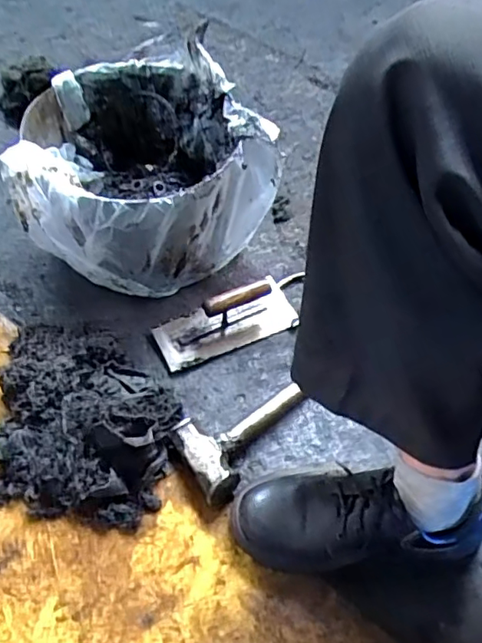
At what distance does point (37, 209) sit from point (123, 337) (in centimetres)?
19.4

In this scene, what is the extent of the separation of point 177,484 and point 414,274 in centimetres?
37.9

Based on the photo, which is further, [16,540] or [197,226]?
[197,226]

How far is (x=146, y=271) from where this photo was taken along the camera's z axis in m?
0.738

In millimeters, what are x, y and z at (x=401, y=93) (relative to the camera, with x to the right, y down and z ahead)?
(94, -134, 328)

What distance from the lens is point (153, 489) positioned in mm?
638

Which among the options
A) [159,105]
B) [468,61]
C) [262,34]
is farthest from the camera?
[262,34]

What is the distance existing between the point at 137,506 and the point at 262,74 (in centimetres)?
88.3

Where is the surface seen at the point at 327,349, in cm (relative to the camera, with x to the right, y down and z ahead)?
(8.0, 2.6, 51.4)

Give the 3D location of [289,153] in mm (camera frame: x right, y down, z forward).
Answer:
(87, -302, 997)

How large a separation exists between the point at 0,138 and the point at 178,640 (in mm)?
853

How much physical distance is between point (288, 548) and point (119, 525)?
0.615 feet

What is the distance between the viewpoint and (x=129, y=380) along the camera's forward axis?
68.7 cm

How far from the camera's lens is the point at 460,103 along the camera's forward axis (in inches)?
12.87

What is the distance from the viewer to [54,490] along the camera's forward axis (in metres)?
0.606

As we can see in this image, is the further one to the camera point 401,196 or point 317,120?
point 317,120

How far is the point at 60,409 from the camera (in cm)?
63.5

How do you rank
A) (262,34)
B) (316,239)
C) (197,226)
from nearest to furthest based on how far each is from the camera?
(316,239), (197,226), (262,34)

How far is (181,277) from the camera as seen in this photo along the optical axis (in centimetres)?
79.2

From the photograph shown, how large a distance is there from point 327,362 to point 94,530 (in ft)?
1.065

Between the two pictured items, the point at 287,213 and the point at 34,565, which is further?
the point at 287,213

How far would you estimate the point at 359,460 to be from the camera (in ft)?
2.211

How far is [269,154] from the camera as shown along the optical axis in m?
0.729
